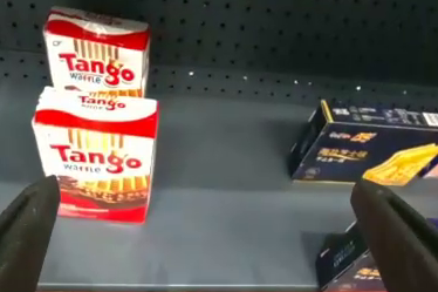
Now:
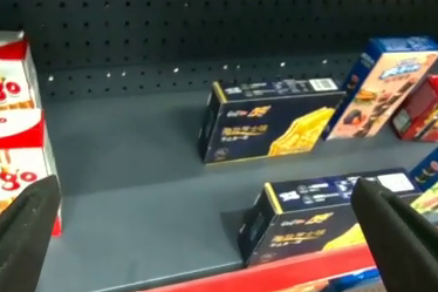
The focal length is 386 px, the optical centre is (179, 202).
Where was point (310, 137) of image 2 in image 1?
[408, 172]
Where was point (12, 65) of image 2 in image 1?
[132, 53]
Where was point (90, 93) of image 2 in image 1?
[189, 90]
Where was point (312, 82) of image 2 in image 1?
[425, 116]
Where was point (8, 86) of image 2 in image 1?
[124, 72]
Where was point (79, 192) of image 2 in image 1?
[166, 186]
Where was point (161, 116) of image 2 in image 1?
[253, 124]
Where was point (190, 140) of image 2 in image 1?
[280, 153]
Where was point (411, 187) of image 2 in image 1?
out of view
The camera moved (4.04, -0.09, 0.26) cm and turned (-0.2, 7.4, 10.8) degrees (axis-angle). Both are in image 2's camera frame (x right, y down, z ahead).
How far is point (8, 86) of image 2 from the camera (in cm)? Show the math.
Match in image 1: (124, 72)
Lens distortion: small
With the camera's turn undone = (124, 72) rotated by (0.2, -7.4, -10.8) degrees = (47, 84)
Disparity in x = 47 - 8 = 39 px
Pixels from centre = 47 - 179 = -132 px
Depth = (focal length * move right - pixels from centre * move ahead) / disparity = (386 * 4.04 - (-132) * 0.26) / 39 = (1559.44 - (-34.32)) / 39 = 1593.76 / 39 = 40.9 cm
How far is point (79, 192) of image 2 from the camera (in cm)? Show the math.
Match in image 1: (166, 186)
Lens distortion: small
With the camera's turn undone = (166, 186) rotated by (0.2, -7.4, -10.8) degrees = (113, 192)
Disparity in x = 113 - 79 = 34 px
Pixels from centre = 113 - 179 = -66 px
Depth = (focal length * move right - pixels from centre * move ahead) / disparity = (386 * 4.04 - (-66) * 0.26) / 34 = (1559.44 - (-17.16)) / 34 = 1576.6 / 34 = 46.4 cm
